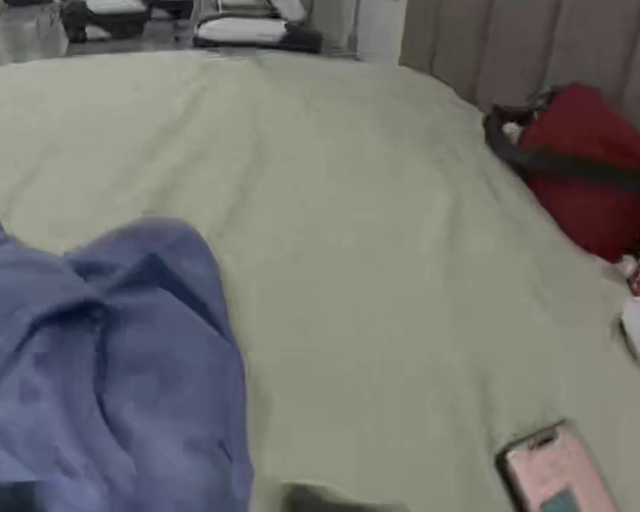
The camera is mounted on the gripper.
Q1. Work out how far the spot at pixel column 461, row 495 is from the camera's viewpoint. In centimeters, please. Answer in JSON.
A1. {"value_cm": 21.2}

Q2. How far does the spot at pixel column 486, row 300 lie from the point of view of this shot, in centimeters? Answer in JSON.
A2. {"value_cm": 35.3}

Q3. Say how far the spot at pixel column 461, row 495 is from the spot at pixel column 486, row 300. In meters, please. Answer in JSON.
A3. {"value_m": 0.175}

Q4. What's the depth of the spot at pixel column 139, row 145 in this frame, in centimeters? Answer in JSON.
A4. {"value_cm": 44.3}

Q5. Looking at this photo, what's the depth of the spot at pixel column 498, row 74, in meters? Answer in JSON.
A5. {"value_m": 0.754}

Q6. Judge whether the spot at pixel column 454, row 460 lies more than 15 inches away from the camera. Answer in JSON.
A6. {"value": false}

